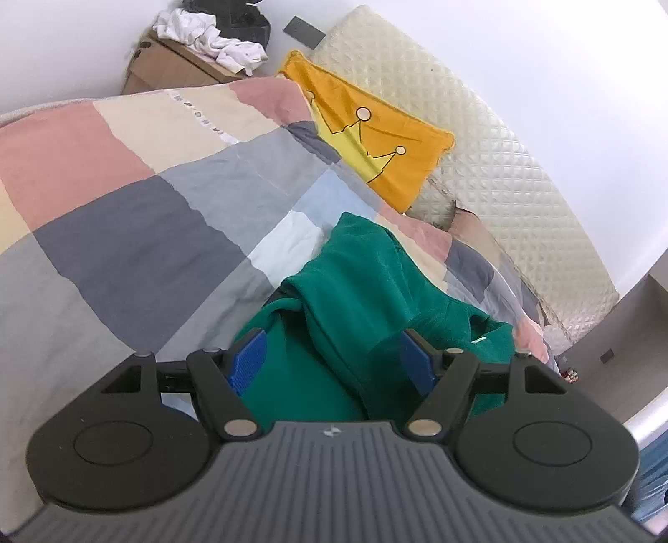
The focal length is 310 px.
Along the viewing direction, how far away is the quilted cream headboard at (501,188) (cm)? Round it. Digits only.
105

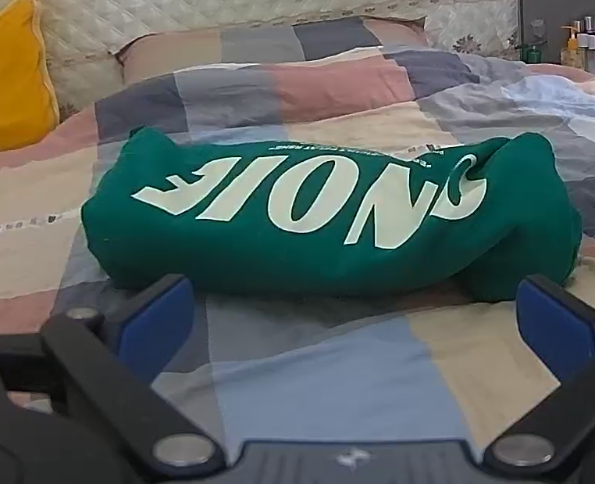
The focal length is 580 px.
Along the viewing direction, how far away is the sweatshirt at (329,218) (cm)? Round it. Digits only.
49

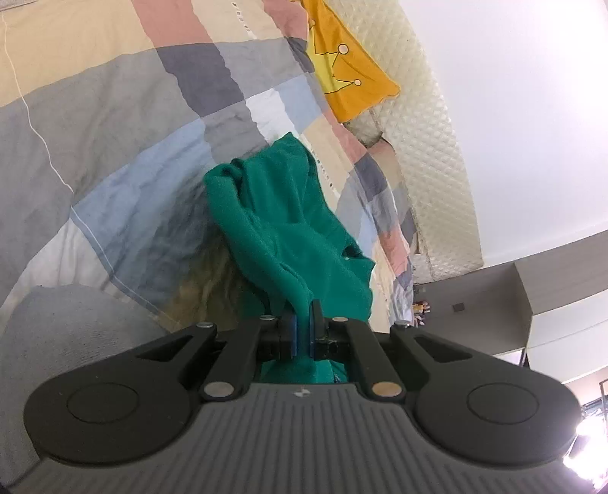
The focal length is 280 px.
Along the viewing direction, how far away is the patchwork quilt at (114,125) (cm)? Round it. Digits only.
26

